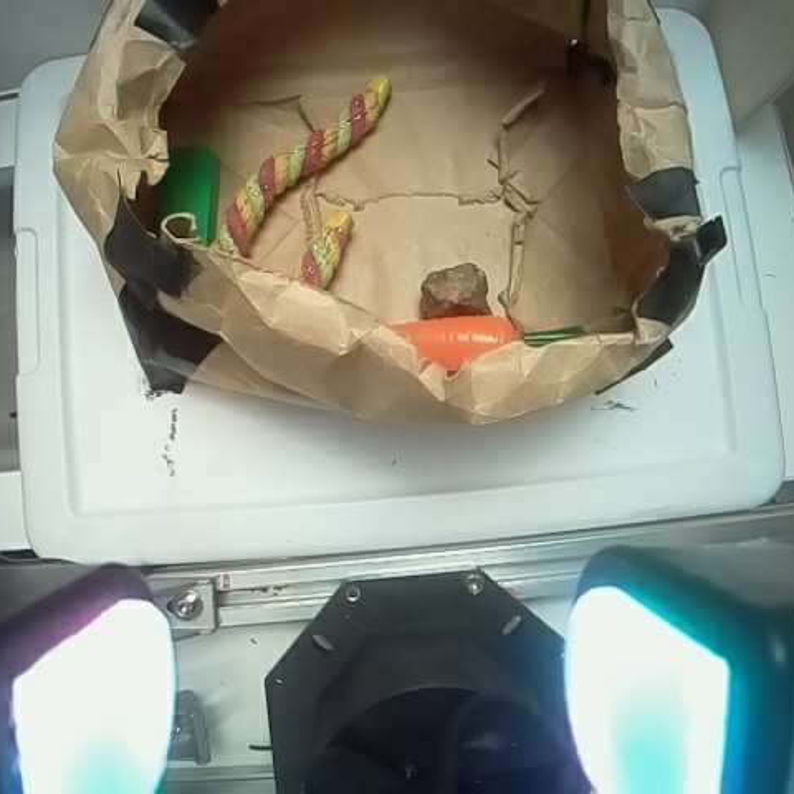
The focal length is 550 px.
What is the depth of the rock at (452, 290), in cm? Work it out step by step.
Actual size ~ 3.3 cm
Opposite edges: (422, 292), (487, 288)
Apparent size = sqrt((487 - 422)**2 + (292 - 288)**2) = 65 px
Depth = focal length * actual size / apparent size = 550 * 3.3 / 65 = 27.9 cm
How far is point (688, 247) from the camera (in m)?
0.178
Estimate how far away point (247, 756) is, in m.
0.283
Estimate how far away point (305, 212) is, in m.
0.297
